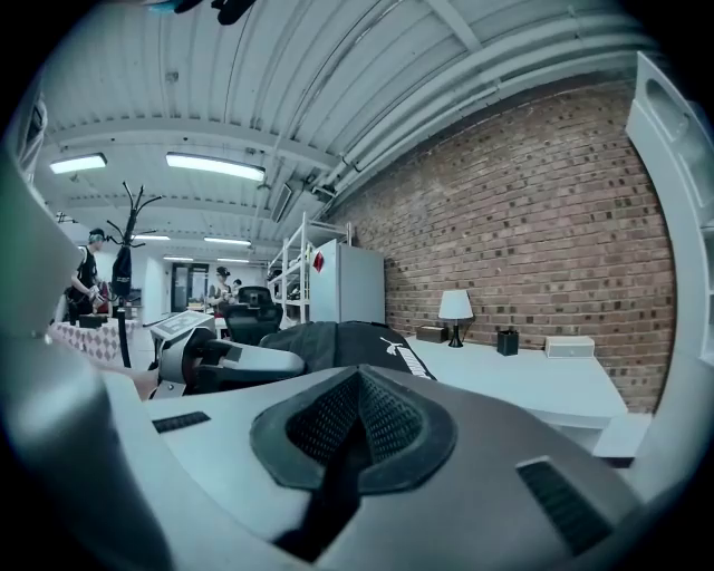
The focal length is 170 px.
Please tell me the depth of the point at (204, 235) as seen from the camera. [metres] Answer in JSON. Answer: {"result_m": 3.57}
At what distance from the camera does the point at (426, 177) appear in metres? Answer in JSON. Answer: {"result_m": 1.29}
What distance is the point at (447, 380) from the camera at in metres? Answer in JSON. Answer: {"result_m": 0.55}
